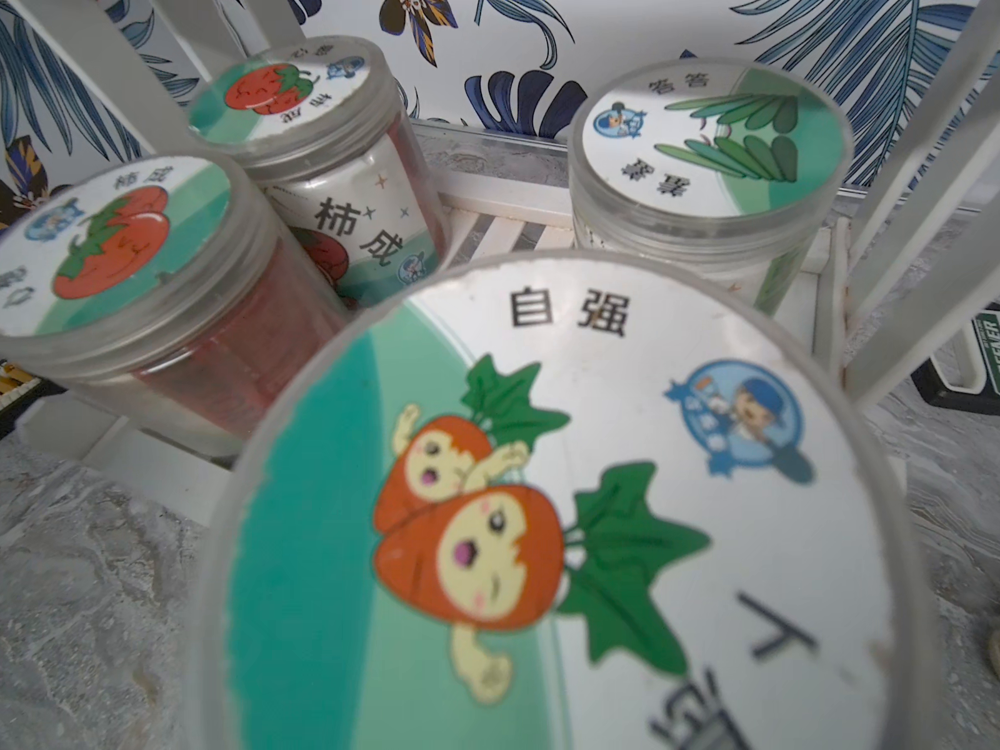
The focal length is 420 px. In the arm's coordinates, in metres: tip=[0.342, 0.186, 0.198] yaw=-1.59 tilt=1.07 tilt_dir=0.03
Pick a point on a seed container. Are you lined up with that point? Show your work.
Seed container: pixel (566, 519)
Spot straight below the gripper: (565, 606)
Error right in the picture ≈ 0.003 m
Error up in the picture ≈ 0.006 m
Picture right, in the arm's axes = (cos(yaw), sin(yaw)) = (cos(-1.59), sin(-1.59)) = (-0.019, -1.000)
Picture up, in the arm's axes = (-sin(yaw), cos(yaw)) = (1.000, -0.019)
Move = error right · picture right + error up · picture up = 0.003 · (-0.019, -1.000) + 0.006 · (1.000, -0.019) = (0.006, -0.003) m
Goal = tip + move = (0.342, 0.186) + (0.006, -0.003) = (0.348, 0.183) m
Length of the move = √(0.006² + (-0.003)²) = 0.007 m
Lined up (within 0.02 m)? 0.007 < 0.02, so yes
